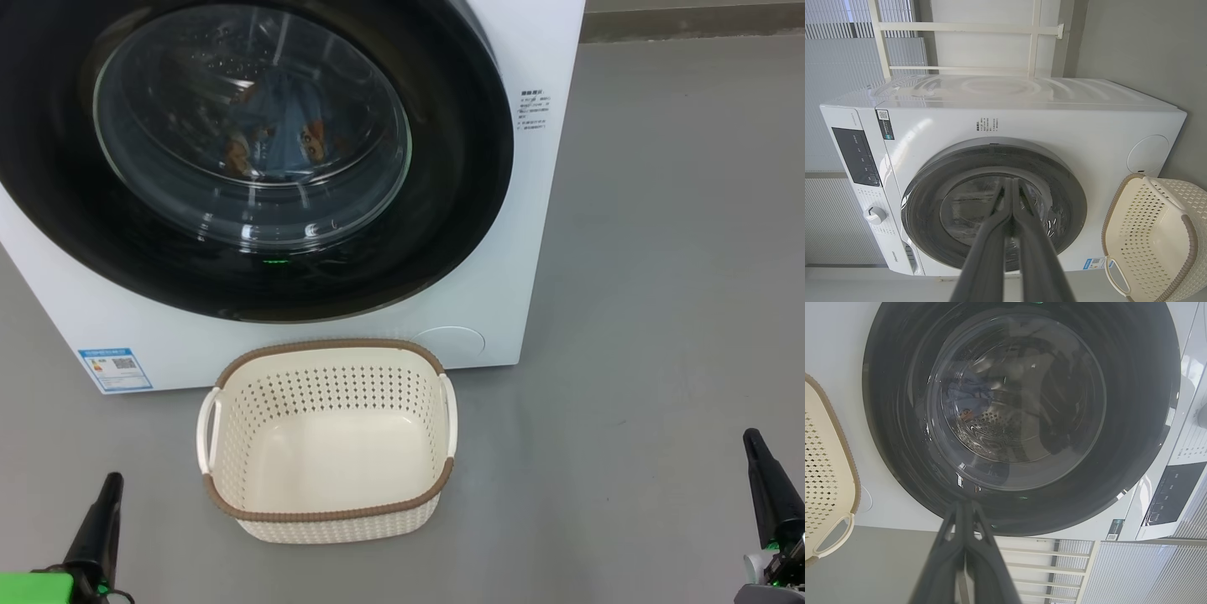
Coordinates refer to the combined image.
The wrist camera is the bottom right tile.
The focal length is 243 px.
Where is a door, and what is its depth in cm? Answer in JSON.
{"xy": [892, 390], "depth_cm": 37.1}
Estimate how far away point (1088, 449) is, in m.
0.400
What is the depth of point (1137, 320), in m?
0.281
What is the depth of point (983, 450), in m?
0.459
